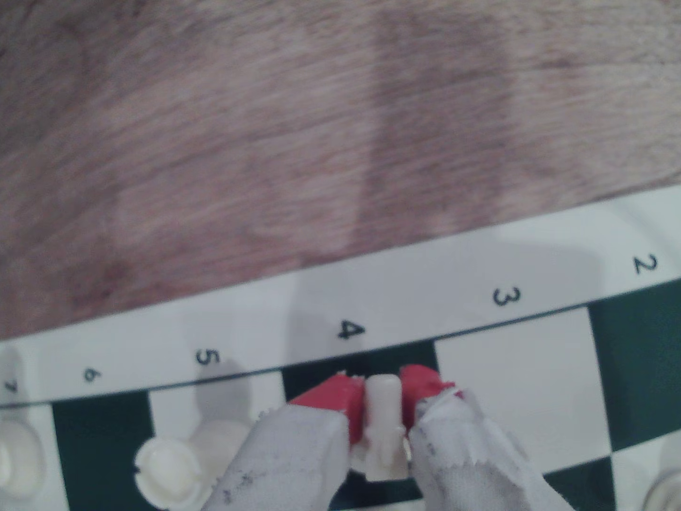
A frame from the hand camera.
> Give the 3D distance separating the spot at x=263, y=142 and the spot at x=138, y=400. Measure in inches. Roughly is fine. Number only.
3
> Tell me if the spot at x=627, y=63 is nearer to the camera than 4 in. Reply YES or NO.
NO
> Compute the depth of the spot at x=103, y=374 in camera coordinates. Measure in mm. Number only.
150
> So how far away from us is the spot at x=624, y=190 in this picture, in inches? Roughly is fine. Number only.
5
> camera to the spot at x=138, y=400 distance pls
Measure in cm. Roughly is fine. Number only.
15
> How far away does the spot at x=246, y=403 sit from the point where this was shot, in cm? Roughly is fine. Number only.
14
